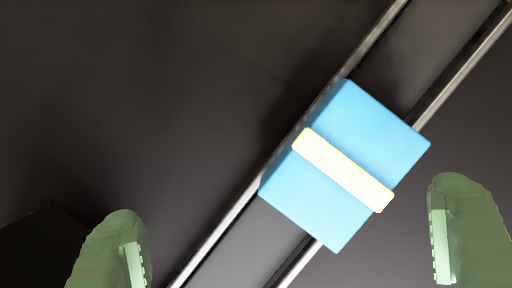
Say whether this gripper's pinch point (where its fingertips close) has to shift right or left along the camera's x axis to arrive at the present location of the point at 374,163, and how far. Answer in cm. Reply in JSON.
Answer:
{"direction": "right", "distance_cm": 5.7}

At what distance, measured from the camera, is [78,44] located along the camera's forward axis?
34.5 centimetres

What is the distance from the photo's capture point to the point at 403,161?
27.5 centimetres

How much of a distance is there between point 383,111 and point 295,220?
85mm

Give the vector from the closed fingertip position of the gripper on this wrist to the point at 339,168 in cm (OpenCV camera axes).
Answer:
(3.5, -2.8, 4.5)

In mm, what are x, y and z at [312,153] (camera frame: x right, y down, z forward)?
(34, 6, 274)

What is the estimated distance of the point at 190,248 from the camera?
364 mm

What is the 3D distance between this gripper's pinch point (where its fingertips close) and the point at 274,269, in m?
0.135

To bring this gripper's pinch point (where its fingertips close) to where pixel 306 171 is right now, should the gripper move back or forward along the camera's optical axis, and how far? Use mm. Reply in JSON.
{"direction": "forward", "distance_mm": 51}

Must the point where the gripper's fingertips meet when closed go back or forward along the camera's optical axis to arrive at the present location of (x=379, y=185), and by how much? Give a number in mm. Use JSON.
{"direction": "forward", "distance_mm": 45}

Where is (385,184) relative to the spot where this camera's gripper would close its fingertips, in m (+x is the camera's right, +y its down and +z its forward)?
(0.064, -0.019, 0.049)

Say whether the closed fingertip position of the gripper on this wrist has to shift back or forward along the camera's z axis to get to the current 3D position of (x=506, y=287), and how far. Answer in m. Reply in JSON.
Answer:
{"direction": "back", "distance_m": 0.108}

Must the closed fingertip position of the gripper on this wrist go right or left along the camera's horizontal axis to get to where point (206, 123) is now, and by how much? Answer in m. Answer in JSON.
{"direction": "left", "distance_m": 0.052}

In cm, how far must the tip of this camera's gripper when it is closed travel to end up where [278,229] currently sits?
12.1

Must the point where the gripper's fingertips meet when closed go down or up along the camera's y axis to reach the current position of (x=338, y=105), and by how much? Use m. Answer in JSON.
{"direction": "up", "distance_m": 0.066}

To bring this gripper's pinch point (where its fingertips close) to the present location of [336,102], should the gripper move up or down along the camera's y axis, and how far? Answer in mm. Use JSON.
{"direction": "up", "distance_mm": 68}

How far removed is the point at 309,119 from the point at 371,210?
7.0cm

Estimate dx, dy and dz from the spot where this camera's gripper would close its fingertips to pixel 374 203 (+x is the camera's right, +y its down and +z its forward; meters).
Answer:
(0.057, -0.007, 0.047)

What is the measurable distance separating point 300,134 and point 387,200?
2.59 inches

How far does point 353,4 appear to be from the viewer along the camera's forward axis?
327 millimetres
